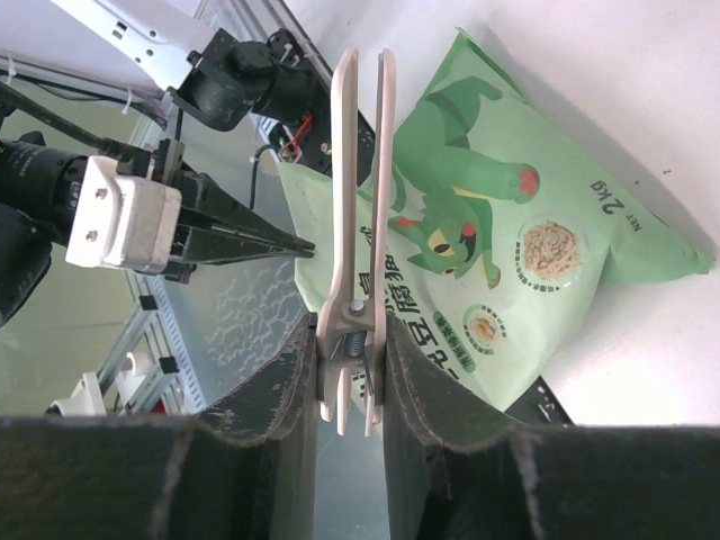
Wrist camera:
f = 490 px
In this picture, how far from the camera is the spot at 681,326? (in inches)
12.8
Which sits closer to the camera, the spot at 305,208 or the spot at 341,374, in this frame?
spot at 341,374
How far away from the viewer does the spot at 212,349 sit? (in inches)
27.8
